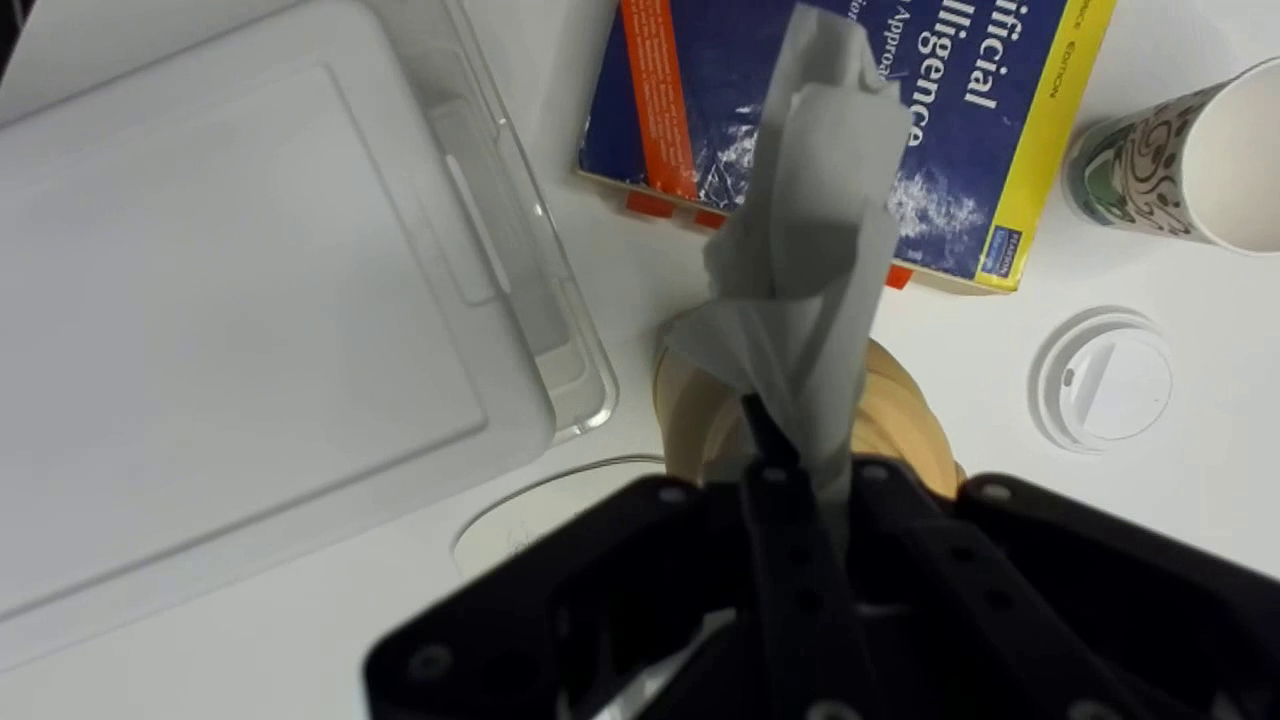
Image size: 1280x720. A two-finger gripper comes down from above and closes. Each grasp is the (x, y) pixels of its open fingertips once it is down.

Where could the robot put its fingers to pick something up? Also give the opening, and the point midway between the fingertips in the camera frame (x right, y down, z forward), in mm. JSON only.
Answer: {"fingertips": [[1099, 452], [1108, 307]], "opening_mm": 90, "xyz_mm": [277, 12, 445]}

